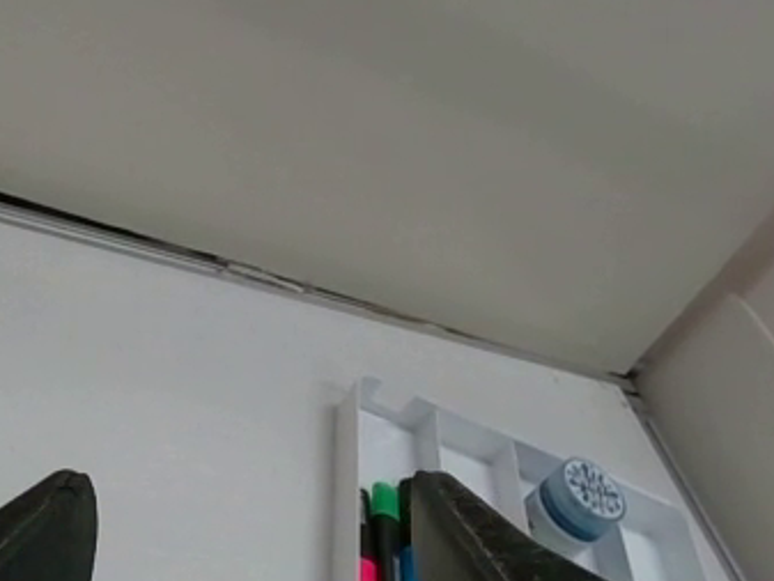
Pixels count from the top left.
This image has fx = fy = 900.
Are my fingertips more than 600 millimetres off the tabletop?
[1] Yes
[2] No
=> 2
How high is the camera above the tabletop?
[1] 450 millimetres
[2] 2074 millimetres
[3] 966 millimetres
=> 1
